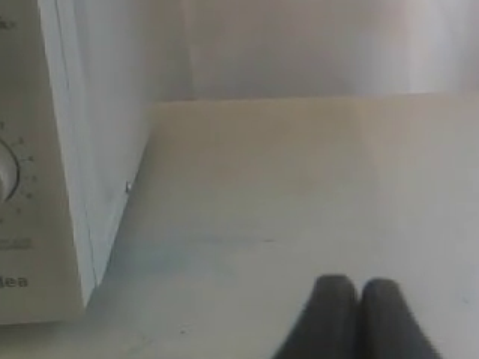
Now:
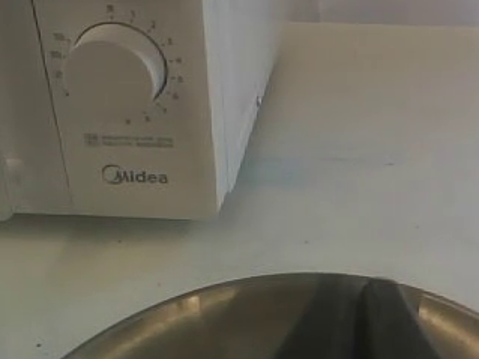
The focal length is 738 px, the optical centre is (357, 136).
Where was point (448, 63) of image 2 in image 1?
[322, 135]
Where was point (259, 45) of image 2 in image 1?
[125, 132]
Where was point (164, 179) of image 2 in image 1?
[23, 282]
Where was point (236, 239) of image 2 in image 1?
[107, 336]
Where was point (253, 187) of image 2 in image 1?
[125, 278]
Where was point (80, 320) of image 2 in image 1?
out of view
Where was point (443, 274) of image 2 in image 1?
hidden
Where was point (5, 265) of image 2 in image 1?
out of view
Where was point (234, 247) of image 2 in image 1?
[106, 344]
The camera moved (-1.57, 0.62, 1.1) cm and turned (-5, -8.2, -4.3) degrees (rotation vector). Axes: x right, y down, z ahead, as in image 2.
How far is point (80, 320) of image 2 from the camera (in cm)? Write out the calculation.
Same point in image 1: out of view, so can't triangulate
Depth by eye: about 38.3 cm
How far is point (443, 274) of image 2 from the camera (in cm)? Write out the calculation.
Same point in image 1: hidden, so can't triangulate
Depth by eye: about 42.6 cm
